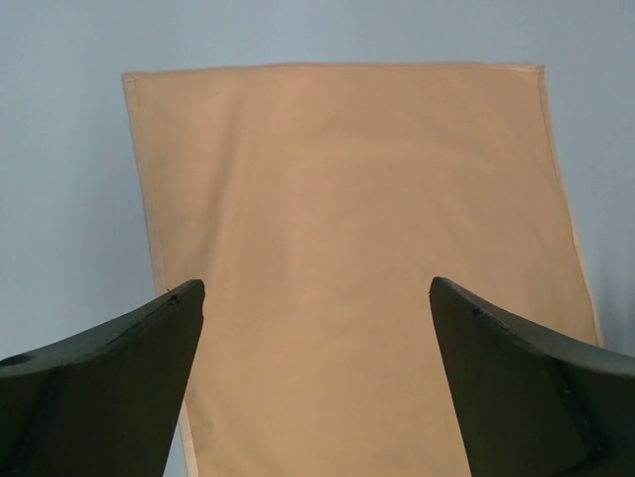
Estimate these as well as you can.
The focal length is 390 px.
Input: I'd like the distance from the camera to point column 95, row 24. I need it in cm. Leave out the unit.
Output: 34.6
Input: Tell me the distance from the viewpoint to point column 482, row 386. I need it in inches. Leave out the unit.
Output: 4.0
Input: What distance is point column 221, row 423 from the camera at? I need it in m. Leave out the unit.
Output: 0.332
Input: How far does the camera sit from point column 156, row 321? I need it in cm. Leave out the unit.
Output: 10.5
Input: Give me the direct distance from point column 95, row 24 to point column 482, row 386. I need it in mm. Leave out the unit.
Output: 418
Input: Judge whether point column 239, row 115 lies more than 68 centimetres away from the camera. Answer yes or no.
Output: No.
